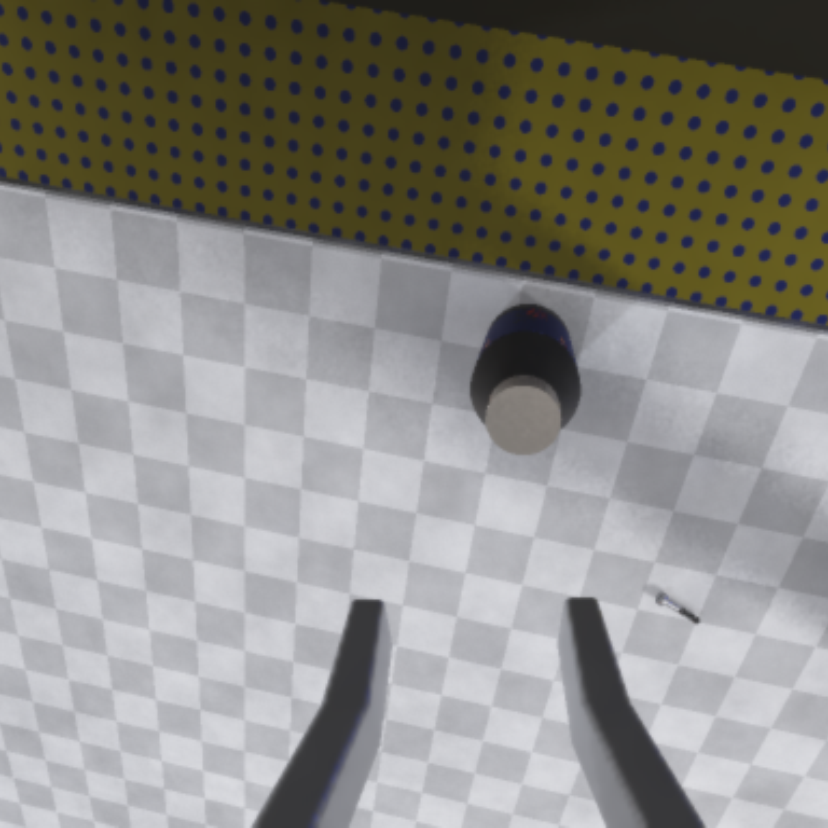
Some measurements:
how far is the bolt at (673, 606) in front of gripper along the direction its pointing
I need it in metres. 0.149 m
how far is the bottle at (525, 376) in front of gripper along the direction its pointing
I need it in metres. 0.117 m
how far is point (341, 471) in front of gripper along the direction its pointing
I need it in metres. 0.205 m
